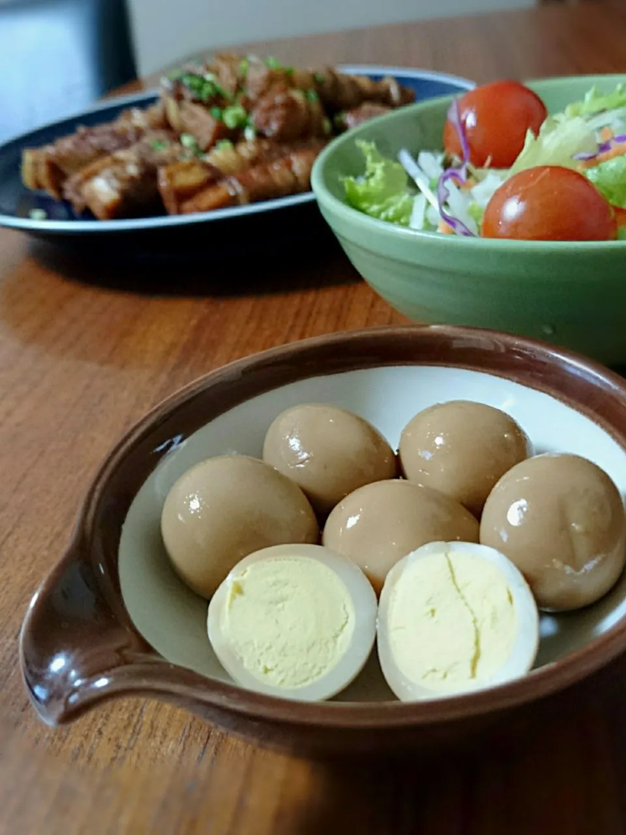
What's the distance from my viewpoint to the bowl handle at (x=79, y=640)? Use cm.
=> The bowl handle at (x=79, y=640) sits 18.8 centimeters from the camera.
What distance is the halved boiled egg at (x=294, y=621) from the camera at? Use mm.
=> From the viewpoint of this photo, the halved boiled egg at (x=294, y=621) is 204 millimeters away.
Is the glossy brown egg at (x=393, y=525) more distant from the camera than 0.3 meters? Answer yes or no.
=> No
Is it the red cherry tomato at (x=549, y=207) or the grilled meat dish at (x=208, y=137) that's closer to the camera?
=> Between the red cherry tomato at (x=549, y=207) and the grilled meat dish at (x=208, y=137), the one more in the foreground is the red cherry tomato.
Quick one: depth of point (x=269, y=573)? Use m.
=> Point (x=269, y=573) appears at a camera distance of 0.209 meters.
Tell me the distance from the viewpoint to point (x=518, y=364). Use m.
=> The depth of point (x=518, y=364) is 0.238 meters.
